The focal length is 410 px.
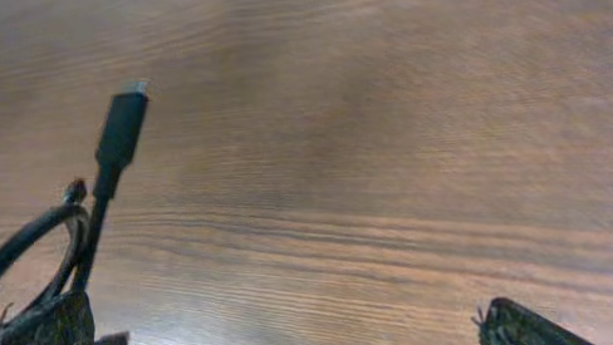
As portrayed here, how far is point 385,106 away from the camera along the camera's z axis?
25.5cm

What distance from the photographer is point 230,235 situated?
0.933 feet

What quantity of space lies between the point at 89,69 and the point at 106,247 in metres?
0.18

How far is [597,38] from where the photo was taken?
8.40 inches

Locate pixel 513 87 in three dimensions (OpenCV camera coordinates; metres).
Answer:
(0.113, -0.047, 0.226)

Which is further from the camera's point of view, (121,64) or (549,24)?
(121,64)

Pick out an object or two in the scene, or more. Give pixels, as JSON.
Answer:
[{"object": "cable plug", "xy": [119, 131]}]

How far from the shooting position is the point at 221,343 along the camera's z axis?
27.2 cm

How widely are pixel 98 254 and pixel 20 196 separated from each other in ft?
0.44

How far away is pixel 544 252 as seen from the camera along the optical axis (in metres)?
0.21

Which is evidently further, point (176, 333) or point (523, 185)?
point (176, 333)

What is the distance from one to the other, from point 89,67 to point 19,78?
0.12m

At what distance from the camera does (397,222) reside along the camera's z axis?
0.782ft

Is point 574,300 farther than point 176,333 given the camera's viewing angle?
No

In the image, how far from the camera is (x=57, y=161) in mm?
381

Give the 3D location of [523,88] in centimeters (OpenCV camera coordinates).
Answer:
(11.7, -4.6, 22.4)

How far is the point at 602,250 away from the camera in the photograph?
19.6cm

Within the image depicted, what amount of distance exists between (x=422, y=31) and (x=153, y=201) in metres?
0.23
